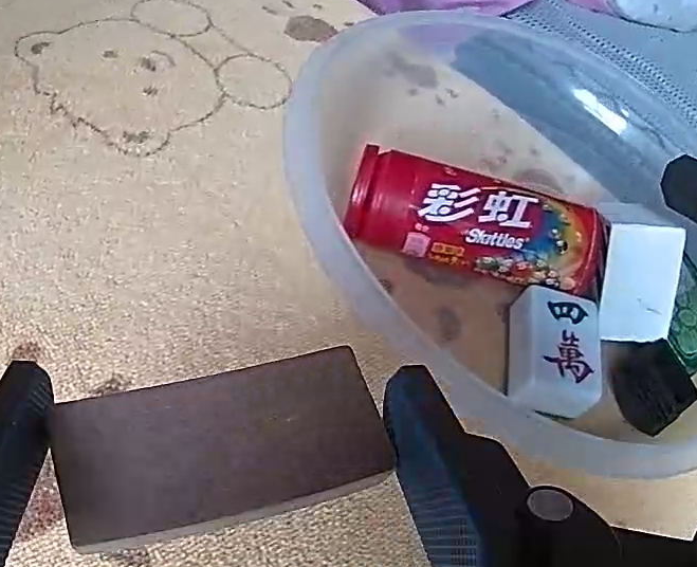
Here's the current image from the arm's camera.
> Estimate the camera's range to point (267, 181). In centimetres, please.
approximately 24.1 cm
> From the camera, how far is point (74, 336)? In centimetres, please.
approximately 18.2 cm
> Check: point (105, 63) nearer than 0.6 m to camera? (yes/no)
yes
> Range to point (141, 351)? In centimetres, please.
approximately 18.6 cm
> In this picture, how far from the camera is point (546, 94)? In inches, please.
approximately 12.4 in
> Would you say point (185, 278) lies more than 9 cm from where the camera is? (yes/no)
yes
